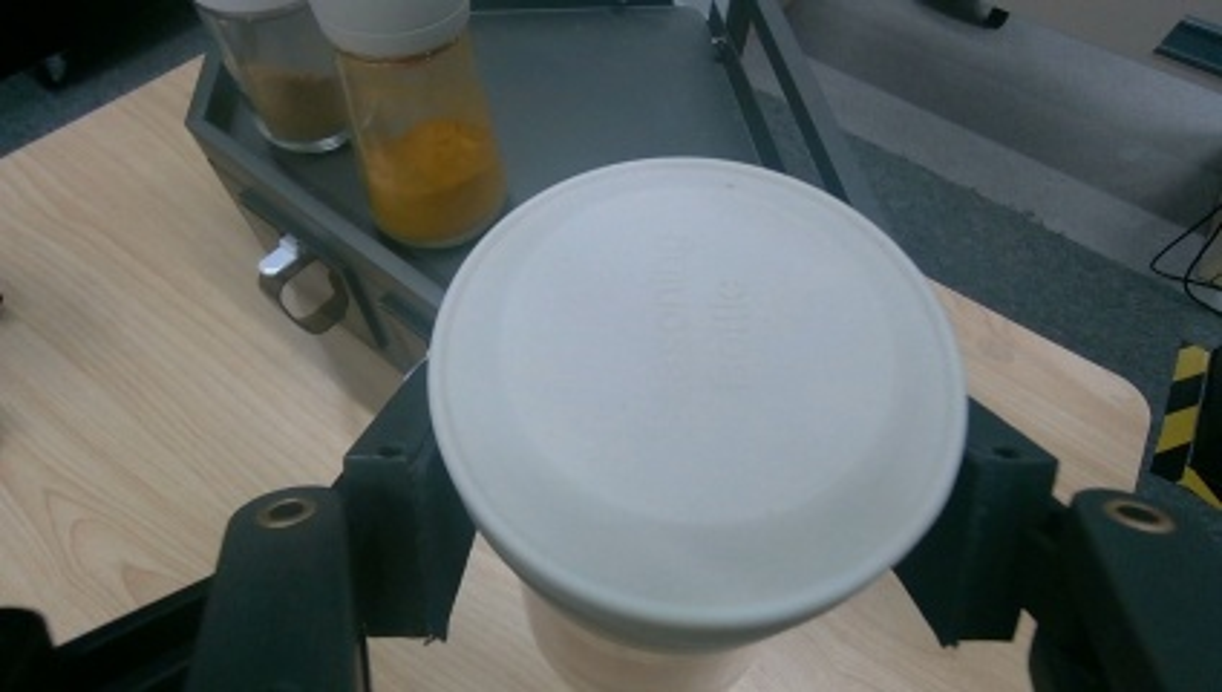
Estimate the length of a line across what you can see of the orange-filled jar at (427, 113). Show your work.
Real span ~ 5.1 cm
Opposite edges: (353, 129), (486, 101)
Span in pixels = sqrt((486 - 353)**2 + (129 - 101)**2) = 136 px
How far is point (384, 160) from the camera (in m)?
0.241
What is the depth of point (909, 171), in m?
1.381
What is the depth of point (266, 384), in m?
0.370
